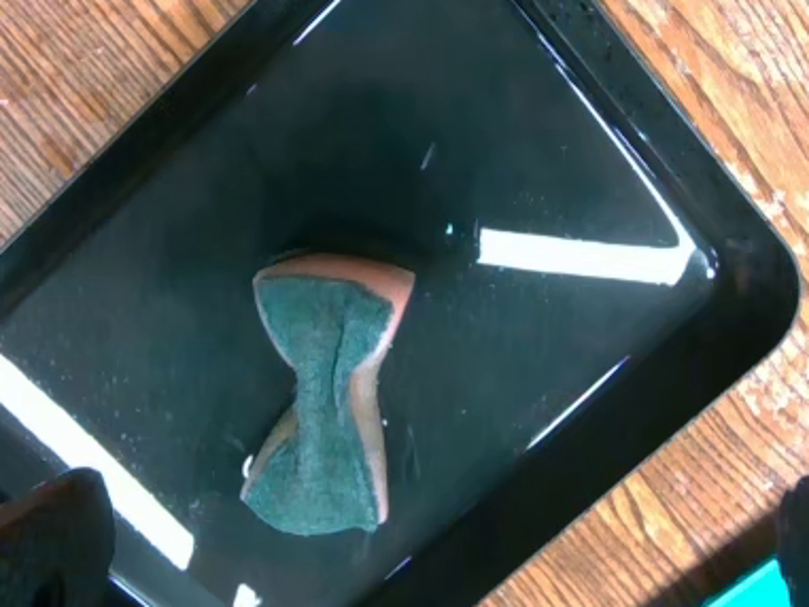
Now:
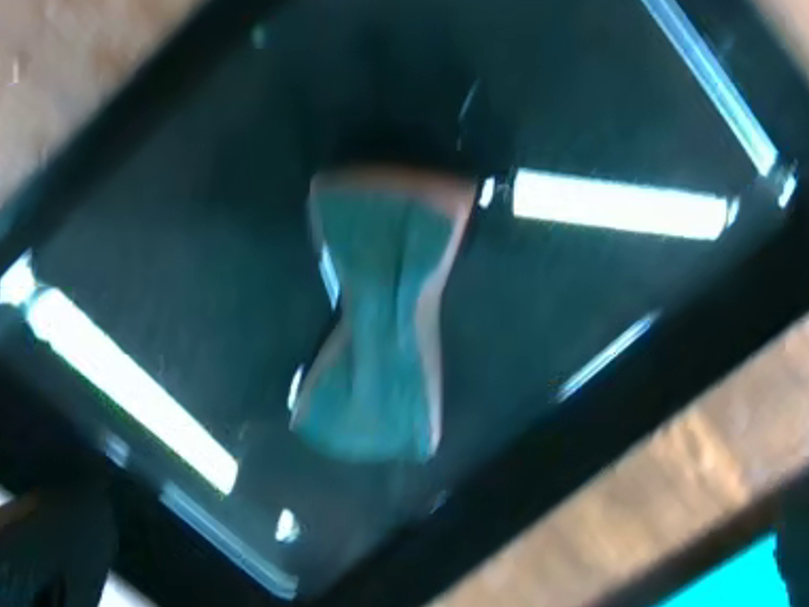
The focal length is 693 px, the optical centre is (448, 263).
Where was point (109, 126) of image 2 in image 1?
[58, 220]
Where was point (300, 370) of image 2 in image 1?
[252, 448]
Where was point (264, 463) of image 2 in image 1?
[218, 537]
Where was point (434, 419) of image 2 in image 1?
[379, 490]
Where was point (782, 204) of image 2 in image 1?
[709, 276]
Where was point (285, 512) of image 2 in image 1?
[242, 586]
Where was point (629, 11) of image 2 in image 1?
[554, 104]
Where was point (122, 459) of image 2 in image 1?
hidden
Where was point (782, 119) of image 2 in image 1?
[699, 201]
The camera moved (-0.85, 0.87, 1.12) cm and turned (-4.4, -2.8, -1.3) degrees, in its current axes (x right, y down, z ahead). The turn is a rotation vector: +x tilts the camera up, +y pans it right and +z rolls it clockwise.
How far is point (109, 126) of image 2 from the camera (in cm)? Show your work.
Same point in image 1: (58, 220)
Lens distortion: small
Corrected for the turn = (58, 220) rotated by (4.4, 2.8, 1.3) degrees = (100, 160)
Parallax in y = 160 − 126 = 34 px
Pixels from centre = 160 − 263 = -103 px
Depth = (focal length × move down − pixels from centre × move ahead) / parallax = (693 × 0.87 − (-103) × 1.12) / 34 = (602.91 − (-115.36)) / 34 = 718.27 / 34 = 21.1 cm
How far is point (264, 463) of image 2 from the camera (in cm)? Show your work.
Same point in image 1: (218, 537)
Lens distortion: small
Corrected for the turn = (218, 537) rotated by (4.4, 2.8, 1.3) degrees = (255, 469)
Parallax in x = 255 − 264 = -9 px, too small to triangulate
Estimated depth ≈ 26.1 cm
